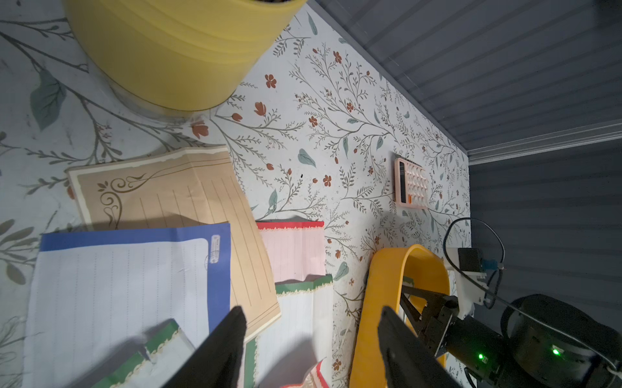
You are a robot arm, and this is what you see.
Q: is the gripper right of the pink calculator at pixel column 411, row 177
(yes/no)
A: No
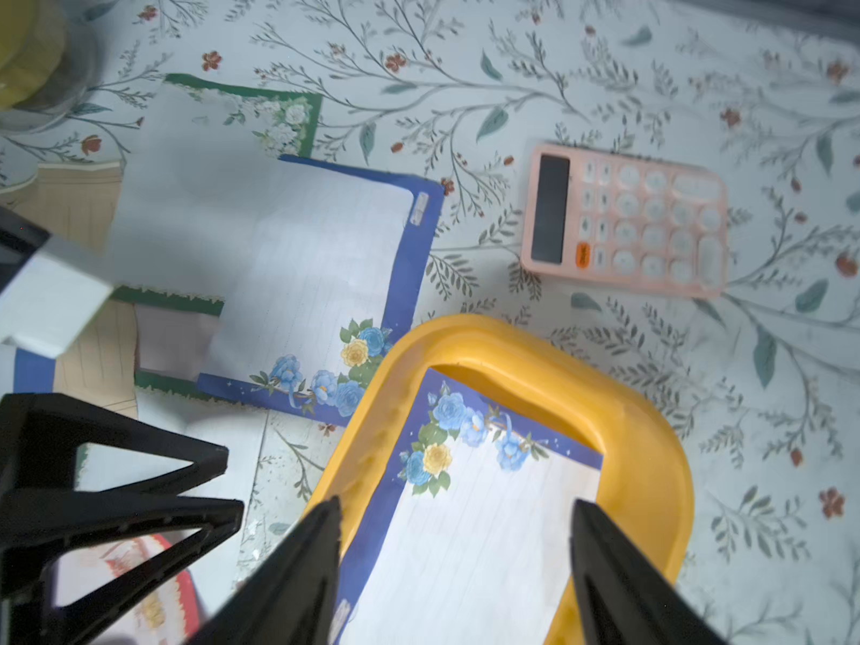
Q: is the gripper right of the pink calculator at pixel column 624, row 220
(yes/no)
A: No
